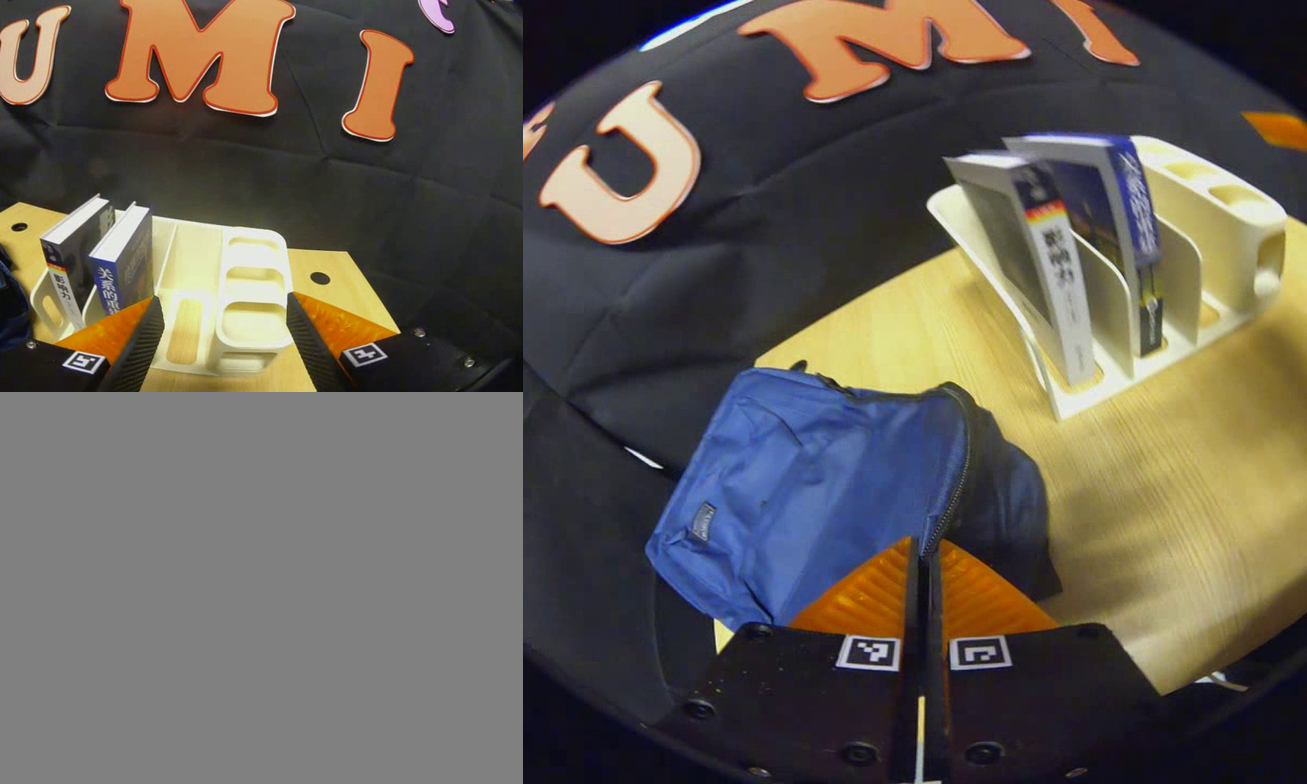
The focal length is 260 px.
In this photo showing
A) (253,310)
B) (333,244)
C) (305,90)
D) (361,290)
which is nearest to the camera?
(253,310)

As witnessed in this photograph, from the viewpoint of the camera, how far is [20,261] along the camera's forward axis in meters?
0.341

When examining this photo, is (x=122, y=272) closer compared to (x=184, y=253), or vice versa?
(x=122, y=272)

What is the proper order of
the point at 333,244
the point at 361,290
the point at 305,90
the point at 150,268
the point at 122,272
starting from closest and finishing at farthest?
1. the point at 122,272
2. the point at 150,268
3. the point at 305,90
4. the point at 361,290
5. the point at 333,244

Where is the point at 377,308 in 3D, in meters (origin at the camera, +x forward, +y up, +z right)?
(0.464, -0.278, 0.270)

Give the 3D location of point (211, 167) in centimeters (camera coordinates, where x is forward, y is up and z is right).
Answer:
(49.2, 6.5, -9.9)

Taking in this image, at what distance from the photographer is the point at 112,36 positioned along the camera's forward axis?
0.320 meters

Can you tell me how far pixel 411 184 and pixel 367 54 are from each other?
0.369 meters

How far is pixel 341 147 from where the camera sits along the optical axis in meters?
0.500

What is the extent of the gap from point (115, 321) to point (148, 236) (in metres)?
0.243

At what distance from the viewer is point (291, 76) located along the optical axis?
412mm

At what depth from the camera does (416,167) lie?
55.0cm

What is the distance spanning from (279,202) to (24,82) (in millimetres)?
691

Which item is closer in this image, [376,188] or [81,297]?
[81,297]

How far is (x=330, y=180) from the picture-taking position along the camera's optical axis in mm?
537

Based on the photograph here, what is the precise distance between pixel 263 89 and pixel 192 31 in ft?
0.586

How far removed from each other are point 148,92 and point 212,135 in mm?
156

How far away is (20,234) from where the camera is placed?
0.417 meters

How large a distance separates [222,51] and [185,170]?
0.896 feet

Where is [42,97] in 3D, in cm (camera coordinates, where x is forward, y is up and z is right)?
(36.0, 25.7, -47.8)

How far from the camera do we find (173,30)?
13.05 inches

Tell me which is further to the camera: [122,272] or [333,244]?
[333,244]

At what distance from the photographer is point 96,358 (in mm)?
58
